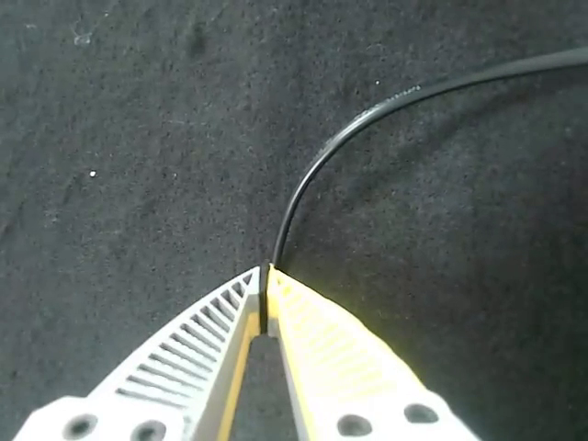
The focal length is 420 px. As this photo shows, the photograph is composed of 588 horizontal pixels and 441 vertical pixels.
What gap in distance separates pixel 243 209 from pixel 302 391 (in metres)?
0.073

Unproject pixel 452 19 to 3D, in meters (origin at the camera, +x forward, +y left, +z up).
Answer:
(0.127, -0.051, 0.059)

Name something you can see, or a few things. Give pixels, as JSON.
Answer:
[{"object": "thin black cable", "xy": [312, 175]}]

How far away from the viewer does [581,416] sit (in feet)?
0.366

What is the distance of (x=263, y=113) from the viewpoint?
14.3 cm

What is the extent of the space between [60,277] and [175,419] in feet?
0.382

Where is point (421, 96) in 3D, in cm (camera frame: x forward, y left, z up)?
(12.8, -4.2, 3.6)

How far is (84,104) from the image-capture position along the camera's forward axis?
165mm

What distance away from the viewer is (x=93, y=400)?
75 mm

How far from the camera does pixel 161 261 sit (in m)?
0.151

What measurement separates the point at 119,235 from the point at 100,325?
0.113 ft

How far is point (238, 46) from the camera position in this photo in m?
0.147

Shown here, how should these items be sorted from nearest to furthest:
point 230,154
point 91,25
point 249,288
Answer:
point 249,288
point 230,154
point 91,25

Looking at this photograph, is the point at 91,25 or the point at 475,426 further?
the point at 91,25

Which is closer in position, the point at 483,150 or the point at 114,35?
the point at 483,150

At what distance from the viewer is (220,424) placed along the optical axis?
85mm

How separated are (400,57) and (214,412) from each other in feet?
0.367

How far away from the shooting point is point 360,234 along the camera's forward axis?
13.1 cm
